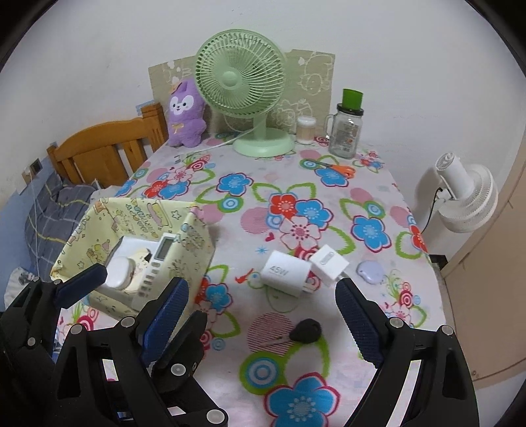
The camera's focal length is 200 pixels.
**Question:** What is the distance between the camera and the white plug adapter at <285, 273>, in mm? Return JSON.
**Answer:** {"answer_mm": 249}

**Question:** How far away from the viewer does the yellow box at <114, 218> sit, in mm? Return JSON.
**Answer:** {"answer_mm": 282}

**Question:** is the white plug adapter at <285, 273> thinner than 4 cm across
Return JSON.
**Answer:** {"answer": false}

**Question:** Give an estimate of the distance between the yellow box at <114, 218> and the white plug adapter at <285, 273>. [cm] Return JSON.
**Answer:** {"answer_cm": 29.4}

